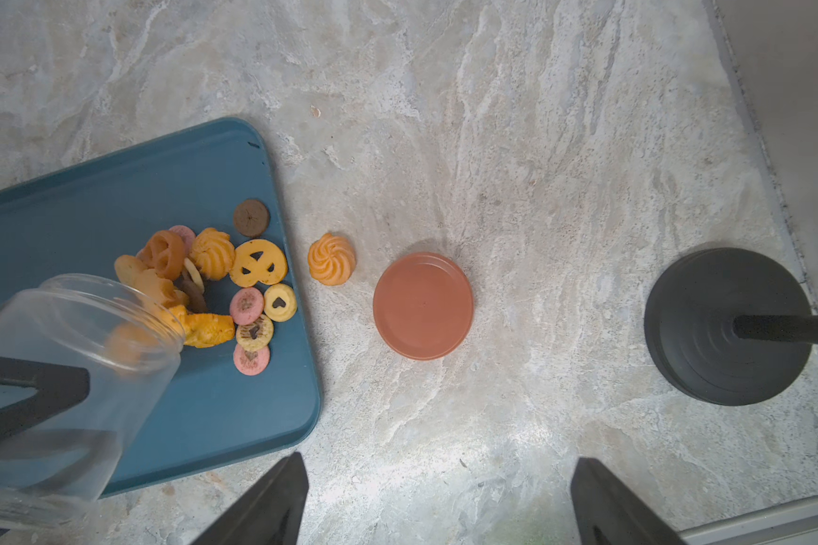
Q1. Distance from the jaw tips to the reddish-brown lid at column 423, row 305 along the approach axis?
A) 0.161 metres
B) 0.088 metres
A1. A) 0.161 metres

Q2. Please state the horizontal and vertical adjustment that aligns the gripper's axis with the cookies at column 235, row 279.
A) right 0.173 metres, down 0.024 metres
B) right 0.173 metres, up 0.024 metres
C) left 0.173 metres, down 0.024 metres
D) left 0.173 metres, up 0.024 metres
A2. C) left 0.173 metres, down 0.024 metres

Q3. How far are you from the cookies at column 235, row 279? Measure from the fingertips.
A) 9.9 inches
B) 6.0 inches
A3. A) 9.9 inches

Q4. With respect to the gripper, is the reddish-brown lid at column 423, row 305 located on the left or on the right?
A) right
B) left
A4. B) left

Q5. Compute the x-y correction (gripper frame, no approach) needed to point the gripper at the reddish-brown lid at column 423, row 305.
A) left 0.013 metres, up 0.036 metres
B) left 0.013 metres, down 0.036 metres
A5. B) left 0.013 metres, down 0.036 metres

